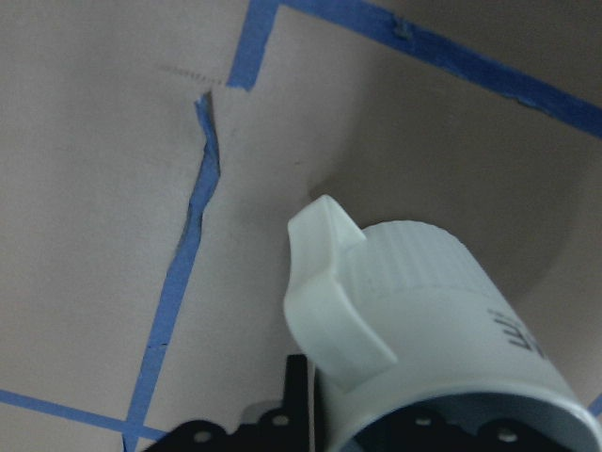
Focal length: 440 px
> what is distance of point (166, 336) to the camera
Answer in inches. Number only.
8.7
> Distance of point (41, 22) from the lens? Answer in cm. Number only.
15.5
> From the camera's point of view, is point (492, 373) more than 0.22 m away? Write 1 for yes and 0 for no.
0
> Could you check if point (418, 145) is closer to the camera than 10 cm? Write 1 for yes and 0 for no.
0
